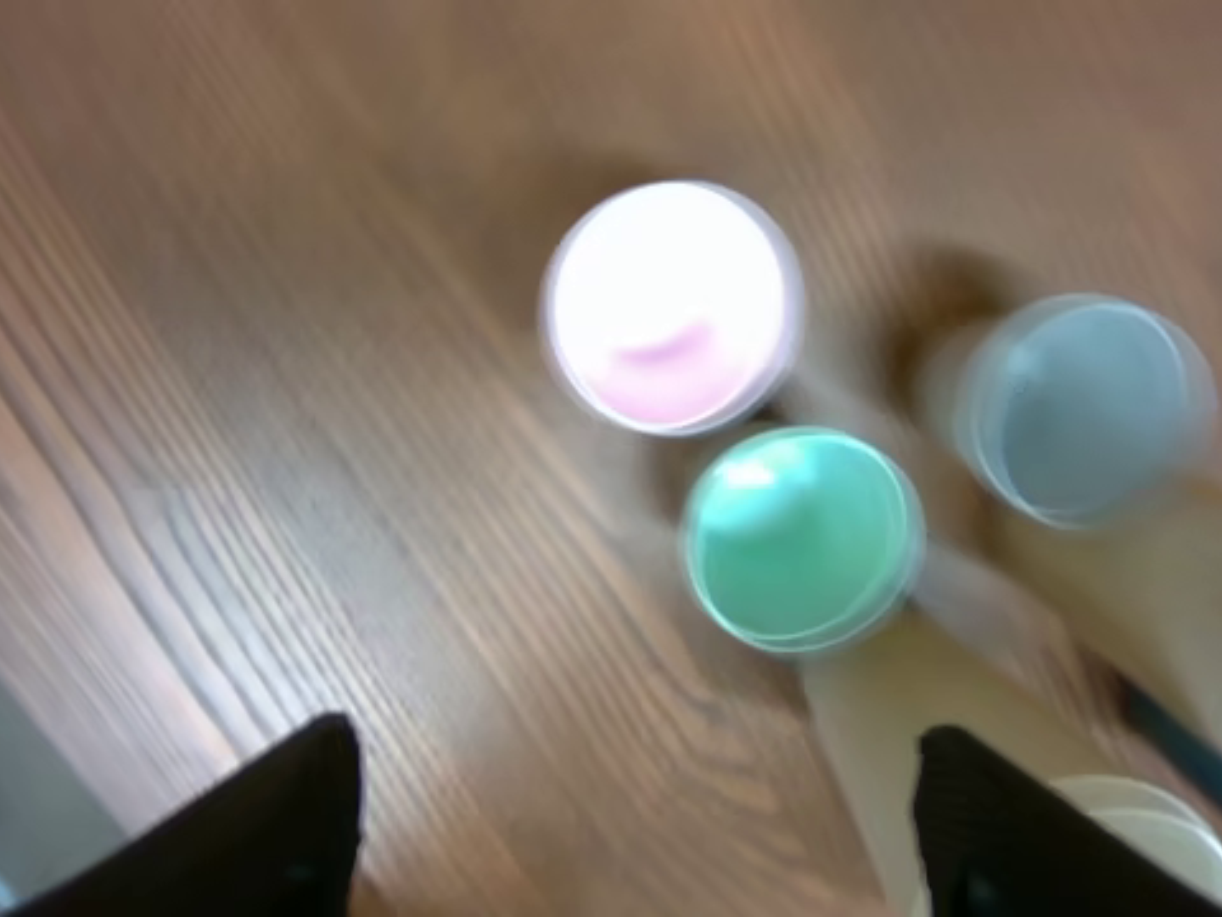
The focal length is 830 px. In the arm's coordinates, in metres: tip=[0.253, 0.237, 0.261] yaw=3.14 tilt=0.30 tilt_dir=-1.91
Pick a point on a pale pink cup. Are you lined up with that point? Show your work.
Pale pink cup: pixel (673, 294)
Going straight down, the gripper lands at: (582, 431)
Error right in the image ≈ 0.037 m
Error up in the image ≈ 0.057 m
Image right, in the arm's axes = (cos(yaw), sin(yaw)) = (cos(3.14), sin(3.14)) = (-1.000, 0.002)
Image up, in the arm's axes = (-sin(yaw), cos(yaw)) = (-0.002, -1.000)
Move = error right * image right + error up * image up = 0.037 * (-1.000, 0.002) + 0.057 * (-0.002, -1.000) = (-0.037, -0.057) m
Goal = tip + move = (0.253, 0.237) + (-0.037, -0.057) = (0.216, 0.180) m
Length of the move = sqrt((-0.037)^2 + (-0.057)^2) = 0.068 m
Lined up (within 0.02 m)? 0.068 >= 0.02, so no
